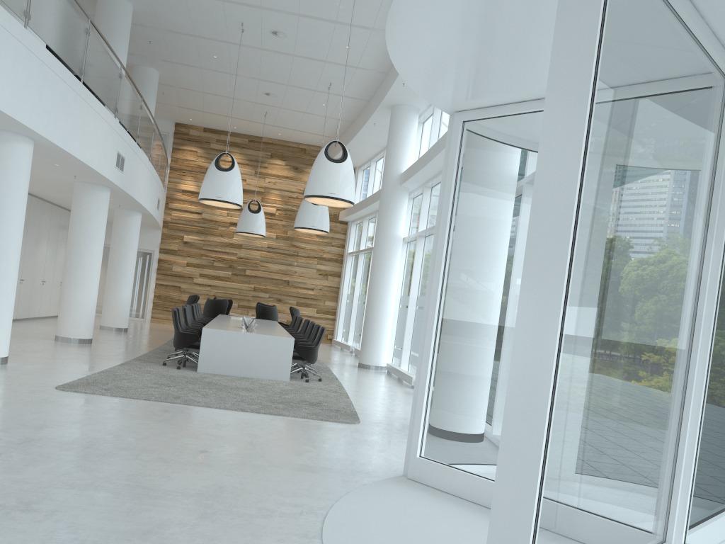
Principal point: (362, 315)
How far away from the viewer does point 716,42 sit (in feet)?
6.68

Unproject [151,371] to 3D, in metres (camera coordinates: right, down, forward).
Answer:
(-3.22, 0.86, 9.60)

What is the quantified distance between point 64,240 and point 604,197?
18.3 meters

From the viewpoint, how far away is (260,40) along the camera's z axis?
43.3 feet

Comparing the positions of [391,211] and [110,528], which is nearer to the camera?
[110,528]

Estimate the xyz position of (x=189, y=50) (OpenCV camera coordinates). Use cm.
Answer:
(-395, -604, 1432)

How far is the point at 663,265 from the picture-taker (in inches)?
81.8

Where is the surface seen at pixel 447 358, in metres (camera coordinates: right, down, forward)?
(0.70, 0.36, 5.19)

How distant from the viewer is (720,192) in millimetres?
2009

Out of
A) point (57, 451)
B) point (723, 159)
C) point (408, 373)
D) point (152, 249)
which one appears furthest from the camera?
point (152, 249)

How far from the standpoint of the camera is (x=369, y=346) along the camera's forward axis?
47.6 feet

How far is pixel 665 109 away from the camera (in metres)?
2.10

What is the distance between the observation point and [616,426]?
2.13m

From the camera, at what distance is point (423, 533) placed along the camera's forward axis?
159 inches

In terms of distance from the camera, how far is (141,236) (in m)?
20.8

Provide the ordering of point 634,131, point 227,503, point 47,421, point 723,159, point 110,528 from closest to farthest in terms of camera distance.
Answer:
point 723,159 → point 634,131 → point 110,528 → point 227,503 → point 47,421

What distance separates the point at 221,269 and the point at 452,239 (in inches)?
667

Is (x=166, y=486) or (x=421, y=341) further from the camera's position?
(x=421, y=341)

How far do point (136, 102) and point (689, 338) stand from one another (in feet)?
42.4

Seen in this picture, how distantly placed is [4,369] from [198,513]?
5.66 meters

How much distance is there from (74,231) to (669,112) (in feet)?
39.1

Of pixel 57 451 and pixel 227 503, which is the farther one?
pixel 57 451

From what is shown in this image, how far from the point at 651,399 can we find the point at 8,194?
8606 millimetres
